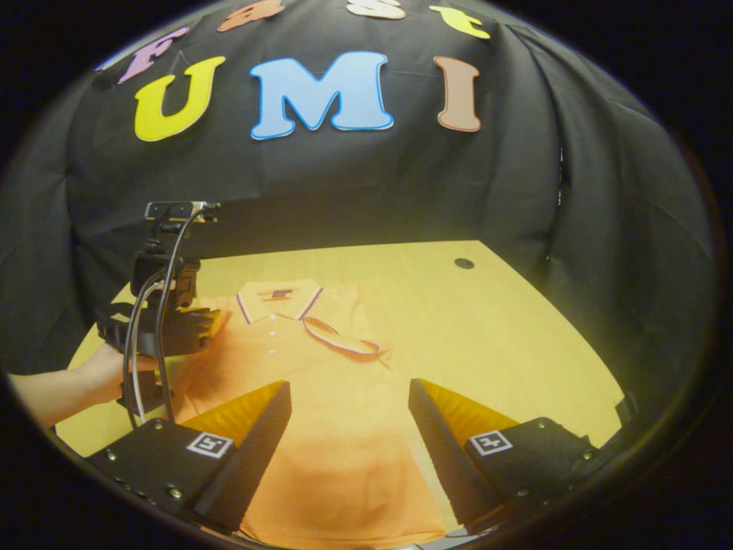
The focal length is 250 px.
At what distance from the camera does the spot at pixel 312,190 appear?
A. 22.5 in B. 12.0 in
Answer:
A
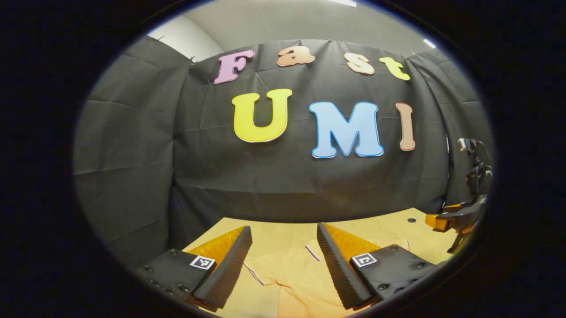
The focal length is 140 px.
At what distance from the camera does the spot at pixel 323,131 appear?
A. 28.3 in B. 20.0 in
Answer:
A
